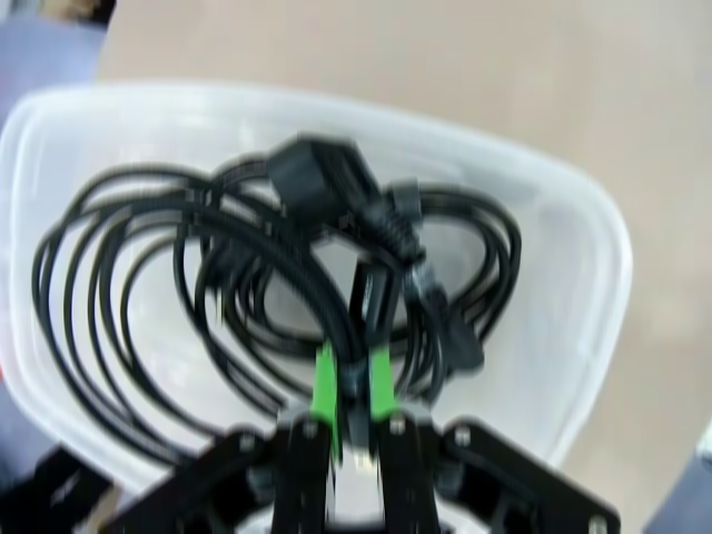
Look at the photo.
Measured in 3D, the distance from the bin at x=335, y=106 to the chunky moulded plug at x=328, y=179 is 2.7 centimetres.
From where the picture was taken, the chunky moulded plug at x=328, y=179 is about 14.5 centimetres away.
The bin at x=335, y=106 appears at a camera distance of 13.3 centimetres.
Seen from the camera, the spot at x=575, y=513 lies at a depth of 7.0 centimetres.
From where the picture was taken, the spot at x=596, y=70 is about 20.7 centimetres away.
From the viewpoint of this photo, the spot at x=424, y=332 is 18.6 centimetres away.
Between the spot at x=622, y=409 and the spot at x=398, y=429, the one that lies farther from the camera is the spot at x=622, y=409.
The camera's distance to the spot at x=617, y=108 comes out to 20.9 centimetres.
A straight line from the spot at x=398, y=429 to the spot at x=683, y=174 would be 26.4 centimetres long.
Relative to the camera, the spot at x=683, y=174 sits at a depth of 20.6 centimetres.
